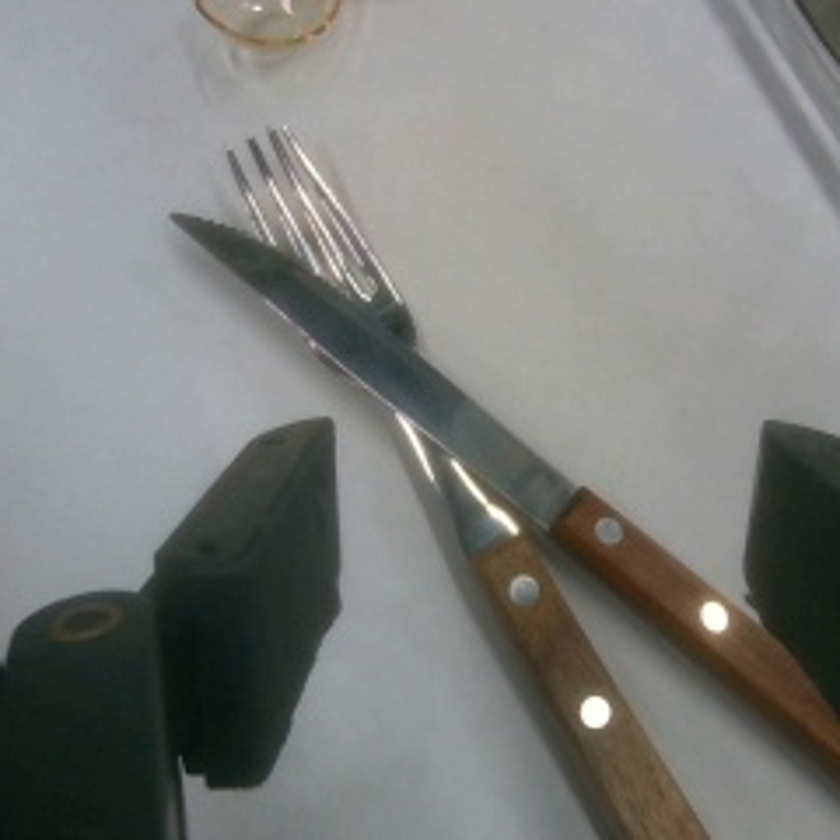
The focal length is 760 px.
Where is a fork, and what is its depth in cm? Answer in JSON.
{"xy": [302, 222], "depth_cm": 18.2}
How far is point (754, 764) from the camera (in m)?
0.158
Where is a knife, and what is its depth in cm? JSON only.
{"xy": [705, 624], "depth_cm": 15.2}
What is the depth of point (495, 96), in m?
0.198
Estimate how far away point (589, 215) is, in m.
0.190
